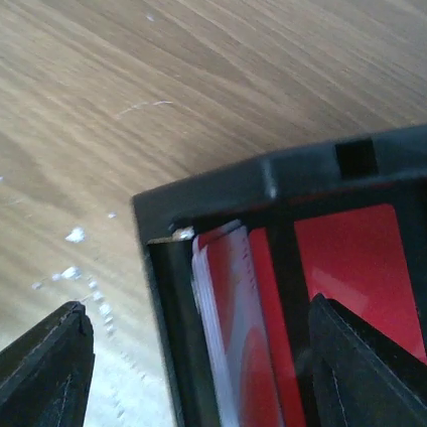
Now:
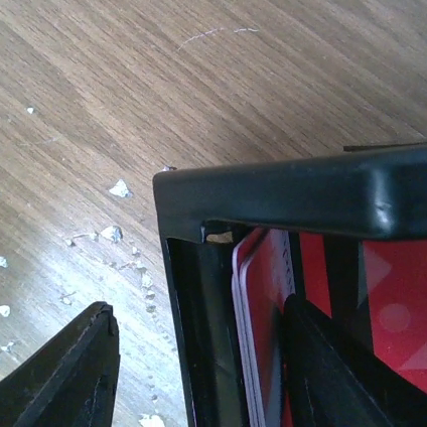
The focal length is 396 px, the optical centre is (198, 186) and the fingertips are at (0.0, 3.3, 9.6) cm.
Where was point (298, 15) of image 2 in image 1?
[200, 88]
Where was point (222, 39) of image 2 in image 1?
[145, 111]
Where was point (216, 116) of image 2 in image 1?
[146, 169]
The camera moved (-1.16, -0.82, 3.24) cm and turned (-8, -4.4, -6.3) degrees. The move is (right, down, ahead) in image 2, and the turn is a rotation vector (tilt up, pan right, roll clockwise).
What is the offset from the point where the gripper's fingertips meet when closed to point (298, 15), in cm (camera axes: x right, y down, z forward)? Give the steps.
In image 1: (200, 88)
Lens distortion: small
With the camera's turn undone = (200, 88) rotated by (8, 4.4, 6.3) degrees = (246, 29)
Parallax in x = 246 - 298 = -52 px
Pixels from centre = 246 - 198 = 48 px
Depth = (focal length * move right - pixels from centre * move ahead) / parallax = (396 * (-1.16) - 48 * 3.24) / (-52) = (-459.36 - 155.52) / (-52) = -614.88 / (-52) = 11.8 cm
Right of the camera = (x - centre x) * depth / focal length = (298 - 198) * 11.8 / 396 = 3.0 cm
Down from the camera = (y - centre y) * depth / focal length = (15 - 186) * 11.8 / 396 = -5.1 cm
From the fingertips = (right, down, depth) - fingertips = (3.0, -5.1, 11.8) - (0.0, 3.3, 9.6) = (3.0, -8.4, 2.2) cm
Would closing now pinch that exact spot? no
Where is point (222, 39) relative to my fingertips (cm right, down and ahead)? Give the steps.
In image 1: (145, 111)
Lens distortion: small
With the camera's turn undone = (145, 111) rotated by (8, 4.4, 6.3) degrees = (186, 49)
Parallax in x = 186 - 222 = -36 px
Pixels from centre = 186 - 198 = -12 px
Depth = (focal length * move right - pixels from centre * move ahead) / parallax = (396 * (-1.16) - (-12) * 3.24) / (-36) = (-459.36 - (-38.88)) / (-36) = -420.48 / (-36) = 11.7 cm
Right of the camera = (x - centre x) * depth / focal length = (222 - 198) * 11.7 / 396 = 0.7 cm
Down from the camera = (y - centre y) * depth / focal length = (39 - 186) * 11.7 / 396 = -4.3 cm
From the fingertips = (right, down, depth) - fingertips = (0.7, -4.3, 11.7) - (0.0, 3.3, 9.6) = (0.7, -7.6, 2.1) cm
Would closing now pinch that exact spot? no
